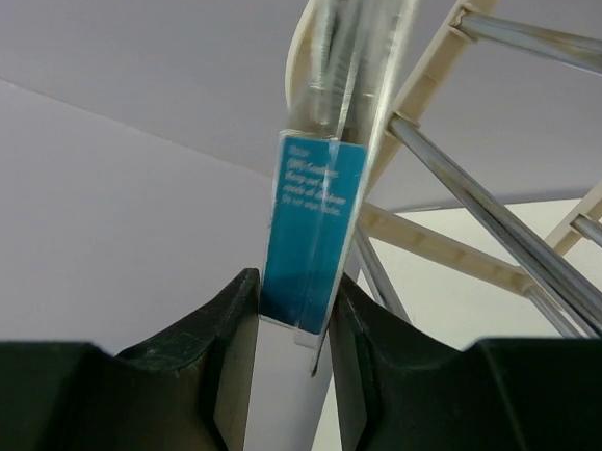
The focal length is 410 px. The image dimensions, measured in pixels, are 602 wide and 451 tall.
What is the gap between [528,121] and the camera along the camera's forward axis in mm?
387

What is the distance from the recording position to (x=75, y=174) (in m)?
0.68

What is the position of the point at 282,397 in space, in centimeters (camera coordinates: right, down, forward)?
(-3.7, 34.3, 81.8)

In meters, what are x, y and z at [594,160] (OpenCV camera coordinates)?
(0.303, -0.067, 0.422)

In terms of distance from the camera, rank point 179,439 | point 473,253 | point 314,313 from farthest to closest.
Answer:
point 473,253, point 314,313, point 179,439

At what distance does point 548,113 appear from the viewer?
0.37 meters

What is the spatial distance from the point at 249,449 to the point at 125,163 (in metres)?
0.58

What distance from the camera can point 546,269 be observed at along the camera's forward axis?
11.8 centimetres

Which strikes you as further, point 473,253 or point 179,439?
point 473,253

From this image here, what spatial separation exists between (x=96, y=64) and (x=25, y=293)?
37.8 centimetres

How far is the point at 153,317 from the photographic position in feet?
2.37

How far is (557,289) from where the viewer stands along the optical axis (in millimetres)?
113

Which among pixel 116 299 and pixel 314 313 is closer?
pixel 314 313

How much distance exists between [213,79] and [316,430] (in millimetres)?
682

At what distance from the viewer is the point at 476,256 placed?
28.1 centimetres

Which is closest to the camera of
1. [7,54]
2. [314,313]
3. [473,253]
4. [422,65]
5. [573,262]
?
[314,313]

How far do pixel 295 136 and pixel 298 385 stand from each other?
81.0 centimetres

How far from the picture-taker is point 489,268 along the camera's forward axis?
0.29m

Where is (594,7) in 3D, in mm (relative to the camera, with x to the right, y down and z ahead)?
(186, -139, 259)

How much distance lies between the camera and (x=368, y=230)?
24.8cm

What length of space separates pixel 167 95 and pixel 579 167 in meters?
0.52

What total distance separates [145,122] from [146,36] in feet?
0.85

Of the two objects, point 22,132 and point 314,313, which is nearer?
point 314,313
